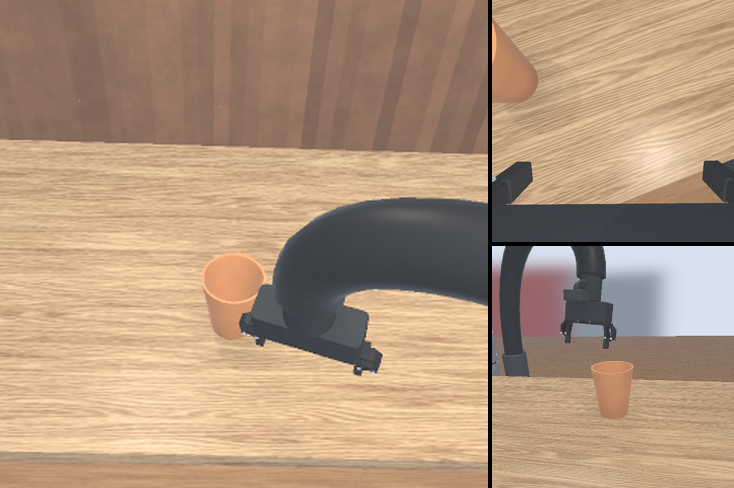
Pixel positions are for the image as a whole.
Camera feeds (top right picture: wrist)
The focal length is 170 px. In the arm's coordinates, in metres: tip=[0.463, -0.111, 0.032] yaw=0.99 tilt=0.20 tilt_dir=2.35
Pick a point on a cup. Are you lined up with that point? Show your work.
Cup: pixel (502, 66)
Going straight down, the gripper lands at: (614, 147)
Offset right in the picture ~ -0.086 m
Offset up in the picture ~ 0.071 m
Picture right, in the arm's axes = (cos(yaw), sin(yaw)) = (cos(0.99), sin(0.99)) = (0.549, 0.836)
Picture up, in the arm's axes = (-sin(yaw), cos(yaw)) = (-0.836, 0.549)
Move = offset right * picture right + offset up * picture up = -0.086 * (0.549, 0.836) + 0.071 * (-0.836, 0.549) = (-0.107, -0.033) m
New position = tip + move = (0.463, -0.111) + (-0.107, -0.033) = (0.356, -0.144) m
Distance to move = sqrt((-0.107)**2 + (-0.033)**2) = 0.112 m
Lined up (within 0.02 m)? 0.112 >= 0.02, so no
